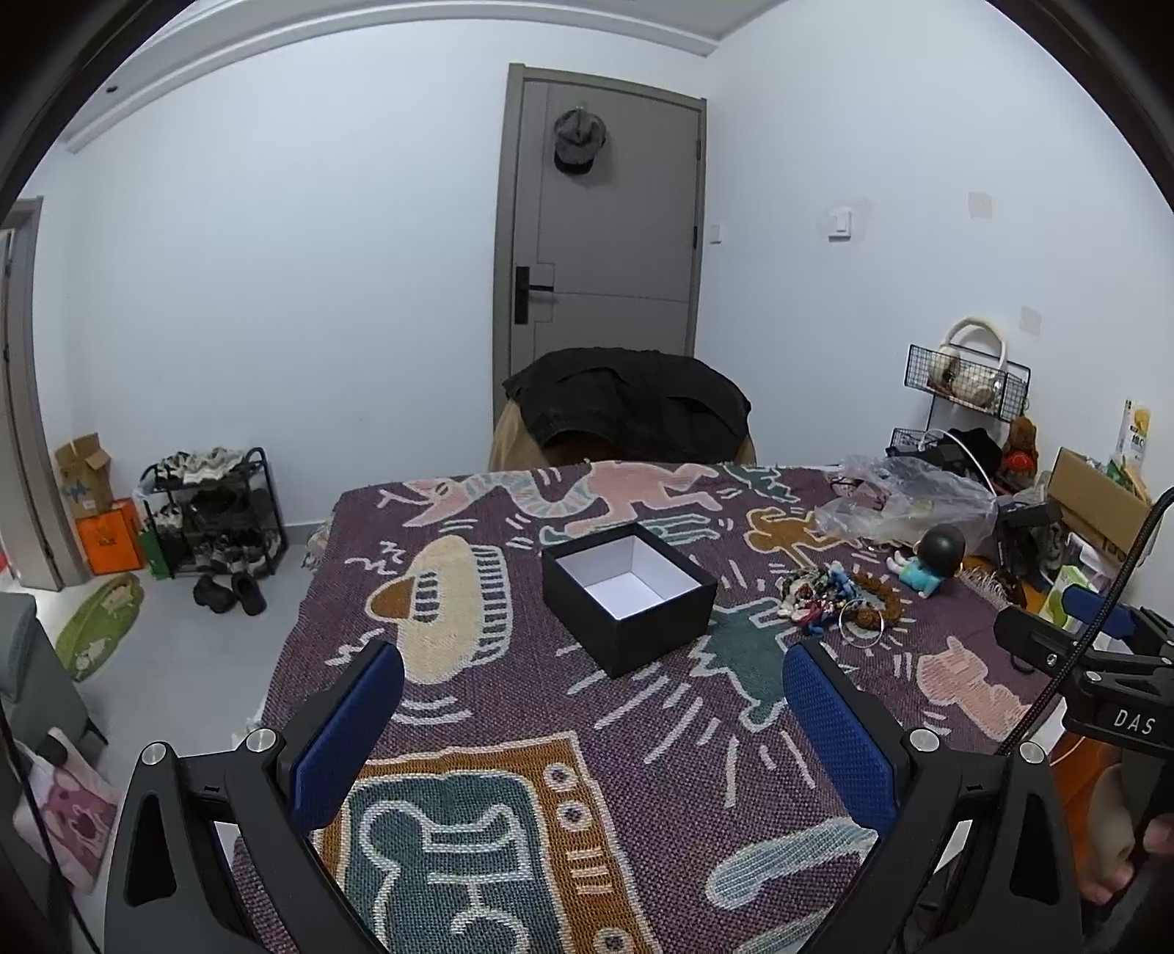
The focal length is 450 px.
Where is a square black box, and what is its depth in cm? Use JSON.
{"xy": [625, 643], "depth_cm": 32.1}
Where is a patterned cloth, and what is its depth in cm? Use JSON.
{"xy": [532, 803], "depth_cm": 23.1}
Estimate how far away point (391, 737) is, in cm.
26.2
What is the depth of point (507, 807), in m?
0.226
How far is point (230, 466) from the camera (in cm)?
135.8
